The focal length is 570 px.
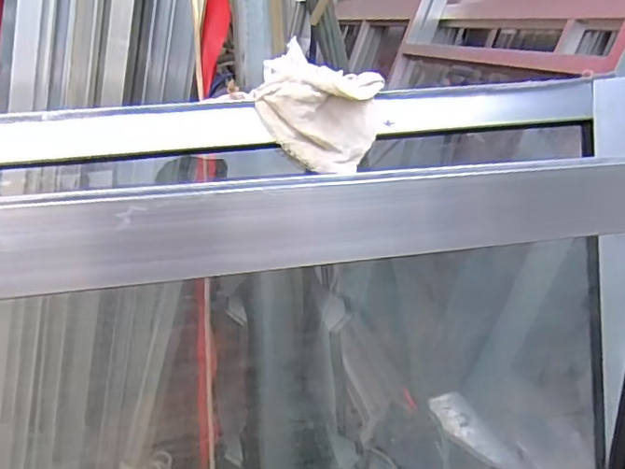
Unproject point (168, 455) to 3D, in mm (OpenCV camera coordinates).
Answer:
(-236, 362, 941)

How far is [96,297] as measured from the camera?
0.796 meters

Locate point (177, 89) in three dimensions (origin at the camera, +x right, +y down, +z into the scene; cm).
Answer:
(-18.0, -19.4, 76.7)

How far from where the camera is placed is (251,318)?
0.720 metres

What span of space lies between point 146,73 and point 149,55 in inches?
0.88

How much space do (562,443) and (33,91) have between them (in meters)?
1.117

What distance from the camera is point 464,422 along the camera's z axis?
91.7cm

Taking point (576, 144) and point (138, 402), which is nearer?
point (576, 144)

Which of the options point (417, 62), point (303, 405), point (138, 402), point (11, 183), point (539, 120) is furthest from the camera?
point (417, 62)

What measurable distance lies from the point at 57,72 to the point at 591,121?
0.622 meters

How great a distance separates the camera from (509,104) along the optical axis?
0.627 m

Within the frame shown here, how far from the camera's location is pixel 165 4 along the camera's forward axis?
718 mm

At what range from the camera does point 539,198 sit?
0.463 metres

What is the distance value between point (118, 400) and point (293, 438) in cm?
27.4

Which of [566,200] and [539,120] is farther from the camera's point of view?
[539,120]

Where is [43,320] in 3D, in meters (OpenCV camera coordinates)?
(-0.348, 0.112, 0.742)

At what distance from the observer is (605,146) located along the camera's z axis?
0.653 m

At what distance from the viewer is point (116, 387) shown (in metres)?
0.862

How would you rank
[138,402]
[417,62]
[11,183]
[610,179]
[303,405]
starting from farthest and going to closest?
[417,62] > [138,402] > [303,405] > [11,183] > [610,179]

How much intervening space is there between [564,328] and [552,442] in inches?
9.42

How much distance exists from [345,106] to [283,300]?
27.7cm

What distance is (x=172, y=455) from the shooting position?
94.3cm

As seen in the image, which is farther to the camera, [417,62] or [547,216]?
[417,62]
